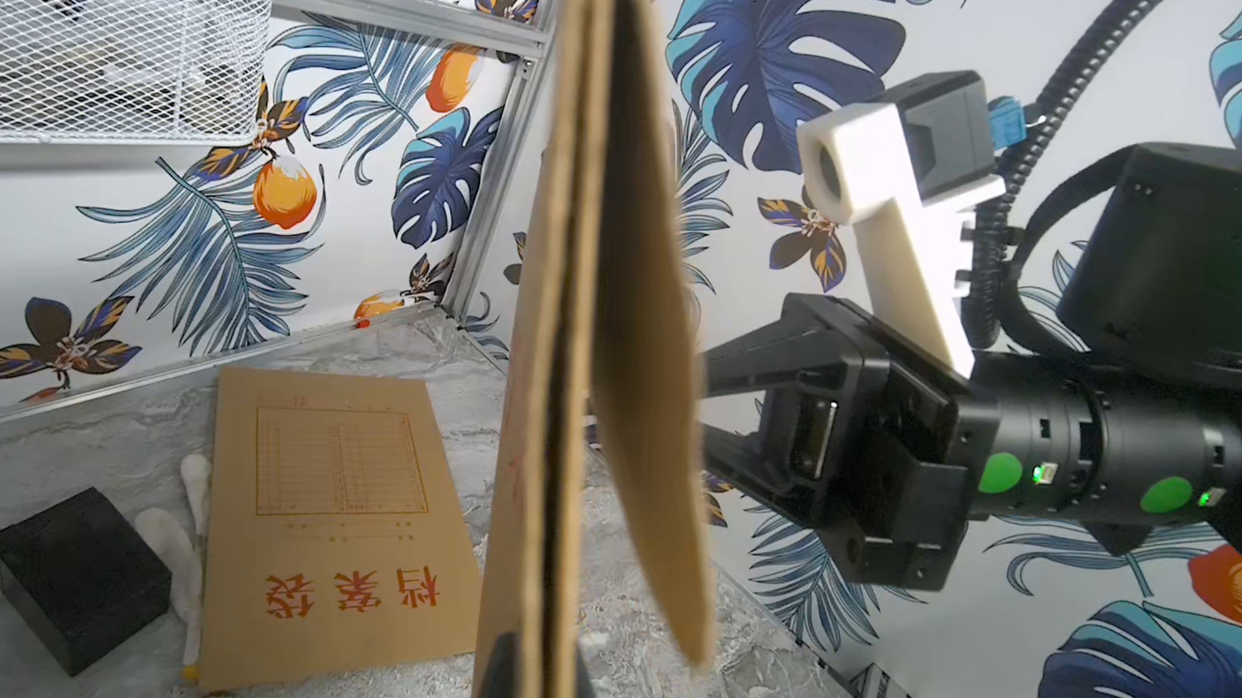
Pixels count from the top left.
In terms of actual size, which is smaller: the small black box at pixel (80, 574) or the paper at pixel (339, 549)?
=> the small black box
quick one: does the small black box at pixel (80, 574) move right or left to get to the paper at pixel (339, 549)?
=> right
